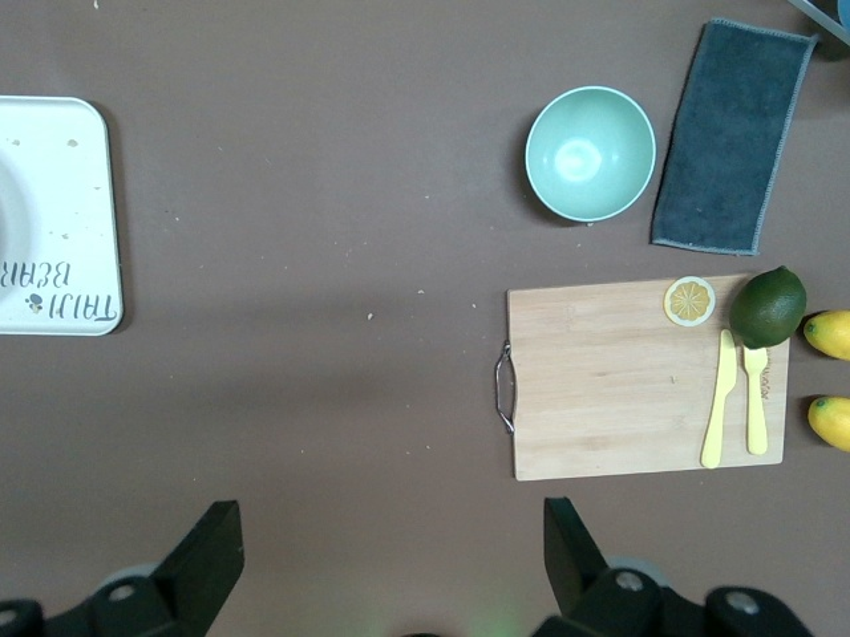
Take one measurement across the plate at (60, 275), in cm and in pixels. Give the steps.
Physical span ~ 26.8 cm
Edge pixels: (61, 97), (61, 335)
Span in the image = 335 - 97 = 238 px
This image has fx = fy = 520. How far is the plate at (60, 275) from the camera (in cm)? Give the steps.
Distance from the camera = focal length * physical span / span in the image = 520 * 26.8 / 238 = 58.6 cm
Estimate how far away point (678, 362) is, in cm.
60.3
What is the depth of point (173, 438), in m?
0.633
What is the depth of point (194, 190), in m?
0.578
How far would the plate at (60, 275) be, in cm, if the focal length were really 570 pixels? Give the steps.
Distance from the camera = focal length * physical span / span in the image = 570 * 26.8 / 238 = 64.2 cm
